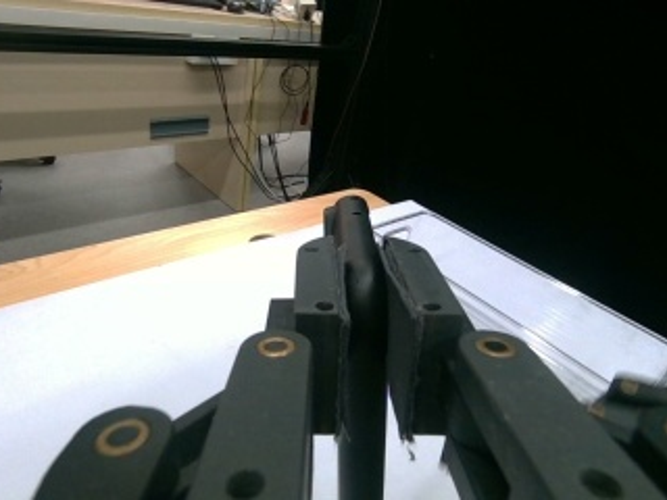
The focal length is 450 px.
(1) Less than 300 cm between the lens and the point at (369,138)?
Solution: Yep.
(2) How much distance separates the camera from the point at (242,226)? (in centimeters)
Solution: 57.8 cm.
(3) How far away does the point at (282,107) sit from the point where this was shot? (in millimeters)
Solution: 1734 mm.
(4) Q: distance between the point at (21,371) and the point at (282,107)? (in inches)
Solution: 61.4 in.
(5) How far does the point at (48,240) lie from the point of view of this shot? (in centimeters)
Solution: 146.7 cm.
